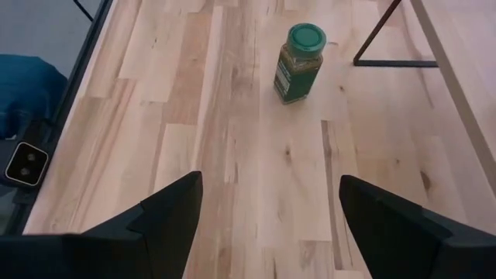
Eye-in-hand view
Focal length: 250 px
Input: With this view, which vertical direction should the gripper go to avoid bumping into the green-lidded jar?
Output: Down.
Input: Is the green lid to the right or left of the gripper in the image?
Output: Right.
Input: Looking at this shot, is the green-lidded jar on the right side of the fingertips?
Output: Yes.
